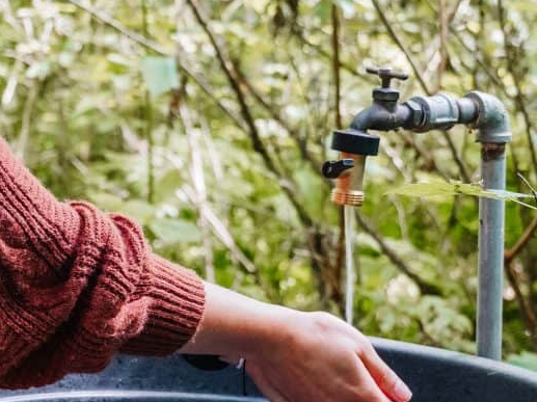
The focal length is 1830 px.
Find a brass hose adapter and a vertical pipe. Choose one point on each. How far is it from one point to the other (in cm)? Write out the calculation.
Brass hose adapter: at (350, 165), depth: about 171.8 cm
Vertical pipe: at (490, 253), depth: about 184.1 cm
Difference in the image plane: about 16.7 cm
Depth difference = 184.1 - 171.8 = 12.3 cm
Total distance = sqrt(difference in the image plane^2 + depth difference^2) = sqrt(16.7^2 + 12.3^2) = 20.7 cm
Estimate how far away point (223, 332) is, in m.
1.553
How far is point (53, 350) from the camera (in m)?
1.497
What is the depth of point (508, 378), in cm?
179.9
